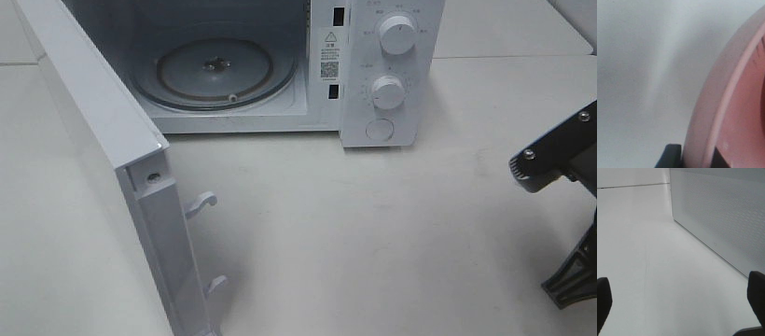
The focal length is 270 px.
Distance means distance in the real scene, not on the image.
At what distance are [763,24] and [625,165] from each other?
0.16 meters

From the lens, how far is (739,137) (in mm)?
131

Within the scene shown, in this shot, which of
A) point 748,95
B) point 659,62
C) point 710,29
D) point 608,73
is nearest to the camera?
point 748,95

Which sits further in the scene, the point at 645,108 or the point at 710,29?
the point at 710,29

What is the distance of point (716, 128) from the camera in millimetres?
83

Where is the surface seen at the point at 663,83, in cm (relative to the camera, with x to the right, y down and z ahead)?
(-1.5, 0.0, 22.9)

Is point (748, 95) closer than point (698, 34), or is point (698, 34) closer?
point (748, 95)

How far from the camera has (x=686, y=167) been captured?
93 mm

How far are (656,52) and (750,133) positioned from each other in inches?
4.55

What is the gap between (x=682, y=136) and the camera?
0.796ft

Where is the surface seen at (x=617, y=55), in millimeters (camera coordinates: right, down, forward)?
(-47, -21, 208)

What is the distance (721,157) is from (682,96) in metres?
0.14

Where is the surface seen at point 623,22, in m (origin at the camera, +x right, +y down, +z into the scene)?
(-0.043, -0.046, 0.209)

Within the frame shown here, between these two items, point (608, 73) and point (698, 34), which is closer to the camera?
point (608, 73)

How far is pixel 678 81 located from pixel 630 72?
4.4cm

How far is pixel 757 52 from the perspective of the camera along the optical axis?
132 millimetres

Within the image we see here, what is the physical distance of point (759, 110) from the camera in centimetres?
13.8

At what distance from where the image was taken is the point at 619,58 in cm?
20.8

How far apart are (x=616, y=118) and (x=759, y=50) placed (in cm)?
12.4

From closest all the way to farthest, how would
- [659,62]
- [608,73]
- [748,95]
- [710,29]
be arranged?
[748,95] → [608,73] → [659,62] → [710,29]

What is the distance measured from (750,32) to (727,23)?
171 millimetres

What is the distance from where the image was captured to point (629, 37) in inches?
8.33

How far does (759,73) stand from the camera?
13.6 centimetres
